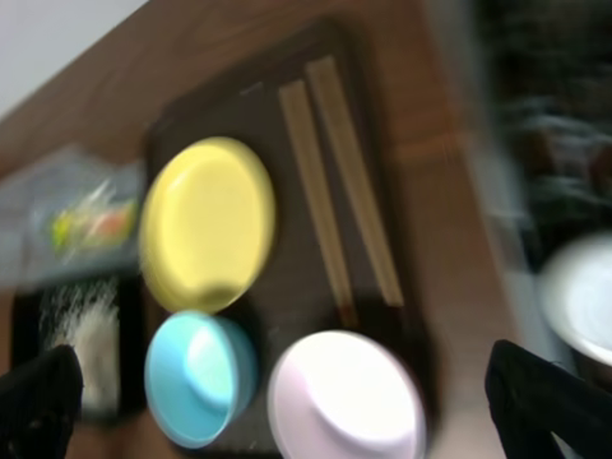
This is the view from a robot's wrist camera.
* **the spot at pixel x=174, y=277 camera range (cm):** 46.6
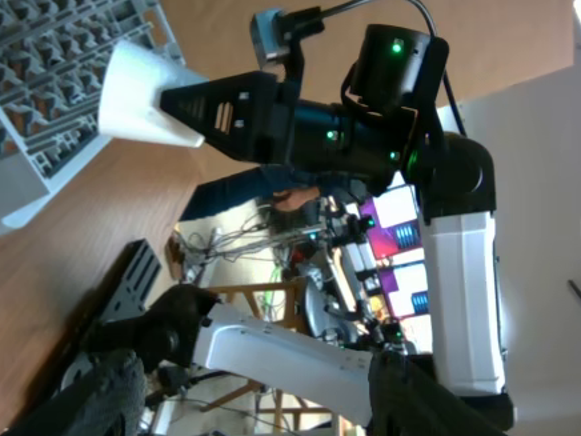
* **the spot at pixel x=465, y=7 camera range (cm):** 80.9
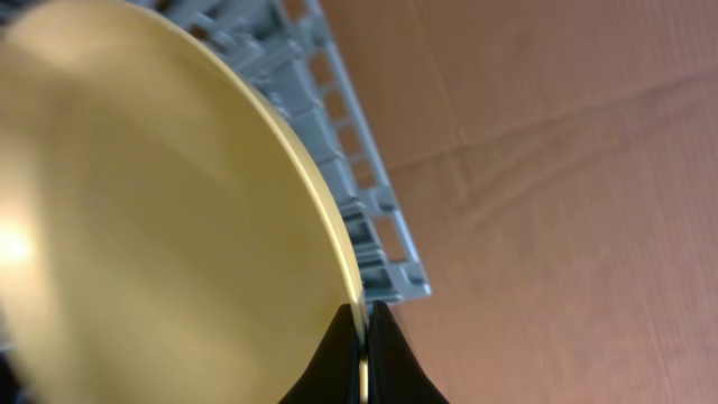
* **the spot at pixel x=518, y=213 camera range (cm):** 43.3
